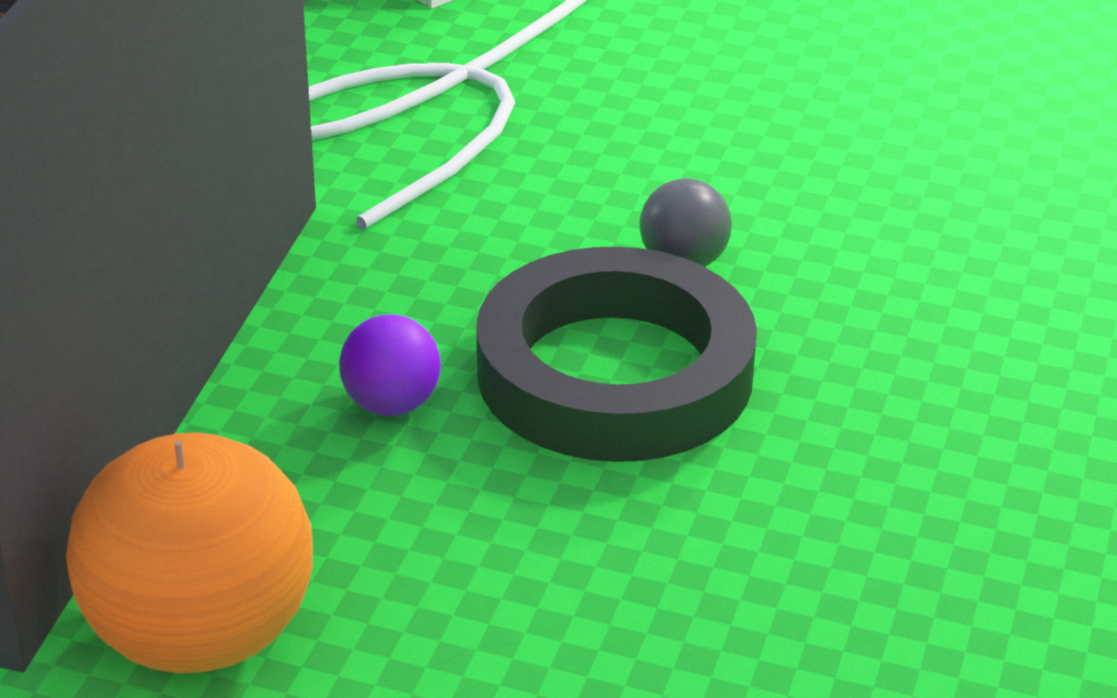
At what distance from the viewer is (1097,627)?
2.584 feet

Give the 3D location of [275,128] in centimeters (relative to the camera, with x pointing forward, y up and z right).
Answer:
(92.4, 9.2, -11.8)

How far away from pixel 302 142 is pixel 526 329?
0.460 ft

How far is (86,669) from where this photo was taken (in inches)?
30.09

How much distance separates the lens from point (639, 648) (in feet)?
2.546

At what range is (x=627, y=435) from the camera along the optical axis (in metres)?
0.849

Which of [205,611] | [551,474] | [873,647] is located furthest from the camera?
[551,474]

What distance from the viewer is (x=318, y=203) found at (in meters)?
0.998

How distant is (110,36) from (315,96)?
32.3cm

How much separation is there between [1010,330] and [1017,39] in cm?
25.2

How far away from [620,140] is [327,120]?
0.457 ft

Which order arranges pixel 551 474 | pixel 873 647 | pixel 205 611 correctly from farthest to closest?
pixel 551 474 > pixel 873 647 > pixel 205 611

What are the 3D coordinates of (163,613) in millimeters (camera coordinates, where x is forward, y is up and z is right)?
(719, -86, -128)

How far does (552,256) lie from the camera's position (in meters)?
0.925

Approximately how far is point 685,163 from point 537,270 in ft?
0.463

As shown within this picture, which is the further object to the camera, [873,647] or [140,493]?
[873,647]

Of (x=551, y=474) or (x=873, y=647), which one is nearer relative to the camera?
(x=873, y=647)

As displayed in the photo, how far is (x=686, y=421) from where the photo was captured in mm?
853

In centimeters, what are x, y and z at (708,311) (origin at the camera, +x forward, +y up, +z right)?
(89.5, 1.5, 6.0)

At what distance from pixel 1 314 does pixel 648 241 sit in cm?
32.7

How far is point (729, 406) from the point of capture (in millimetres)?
868

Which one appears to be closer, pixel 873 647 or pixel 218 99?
pixel 873 647

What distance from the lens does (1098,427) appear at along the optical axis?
87.8cm
